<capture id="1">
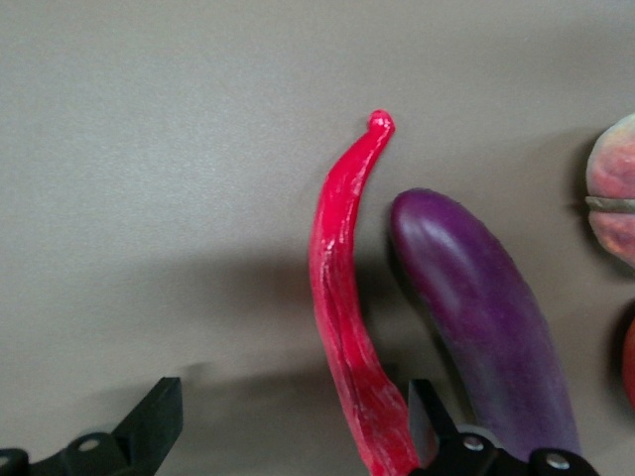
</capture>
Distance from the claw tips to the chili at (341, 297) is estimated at 4.5 centimetres.
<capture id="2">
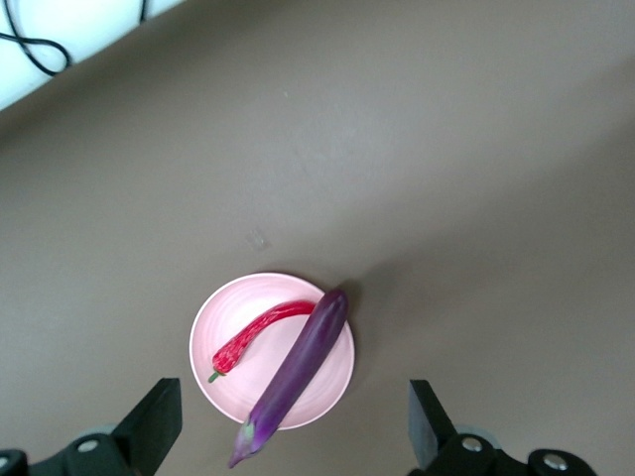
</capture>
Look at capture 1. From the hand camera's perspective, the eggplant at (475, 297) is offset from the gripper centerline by 4.2 centimetres up.
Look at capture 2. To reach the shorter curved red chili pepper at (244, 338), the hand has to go left.
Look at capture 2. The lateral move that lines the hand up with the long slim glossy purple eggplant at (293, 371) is 2.0 centimetres to the left.
